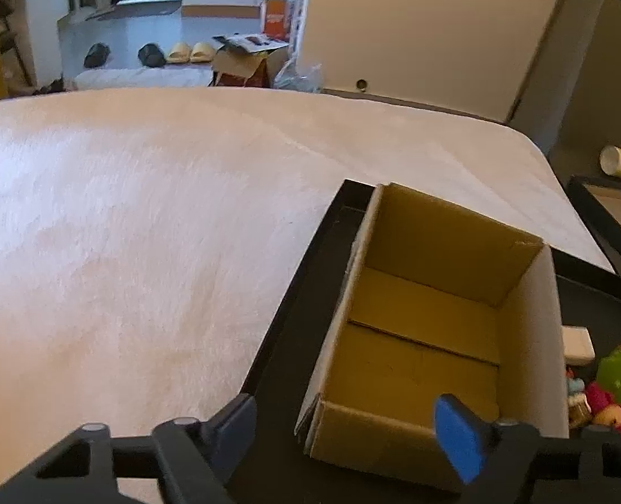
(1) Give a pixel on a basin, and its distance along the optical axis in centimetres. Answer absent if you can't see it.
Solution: absent
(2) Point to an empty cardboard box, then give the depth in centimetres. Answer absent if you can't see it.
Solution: column 426, row 330, 34.3 centimeters
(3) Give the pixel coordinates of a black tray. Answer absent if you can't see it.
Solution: column 295, row 288
